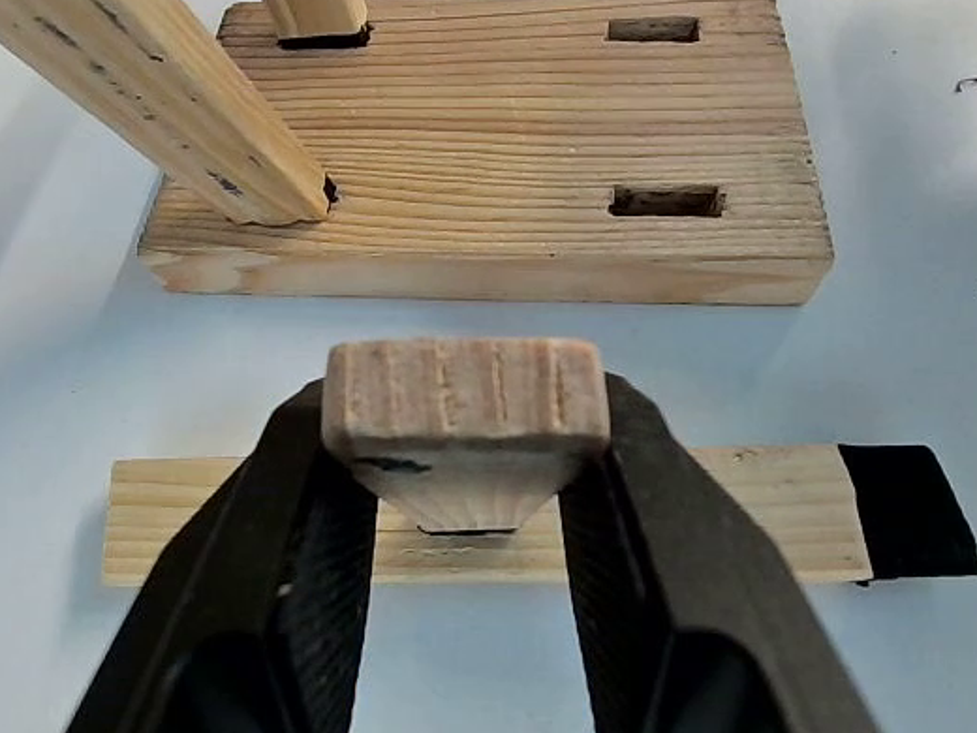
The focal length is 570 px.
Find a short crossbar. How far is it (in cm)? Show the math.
Position in the image: (466, 399)
Edges: (324, 438), (609, 430)
Size in pixels = sqrt((609 - 324)^2 + (438 - 430)^2) = 285 px
Actual size: about 3.3 cm
Depth = focal length * actual size / size in pixels = 570 * 3.3 / 285 = 6.6 cm
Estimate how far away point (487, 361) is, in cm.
6.6
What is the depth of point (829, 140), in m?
0.213
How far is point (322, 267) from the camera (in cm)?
18.7
